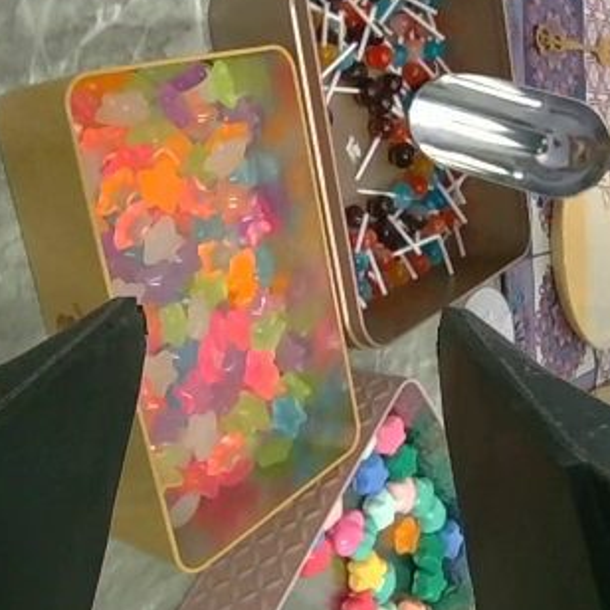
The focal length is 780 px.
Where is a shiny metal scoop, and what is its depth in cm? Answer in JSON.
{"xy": [504, 133], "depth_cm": 40.5}
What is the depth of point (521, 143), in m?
0.404
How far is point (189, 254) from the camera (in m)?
0.334
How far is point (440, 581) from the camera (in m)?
0.474
